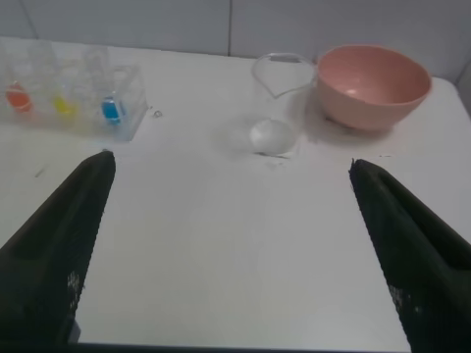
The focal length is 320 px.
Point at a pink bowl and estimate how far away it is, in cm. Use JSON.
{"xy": [372, 83], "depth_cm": 48.5}
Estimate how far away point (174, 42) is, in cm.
60.5
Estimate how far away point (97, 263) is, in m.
0.34
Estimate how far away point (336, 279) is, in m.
0.32
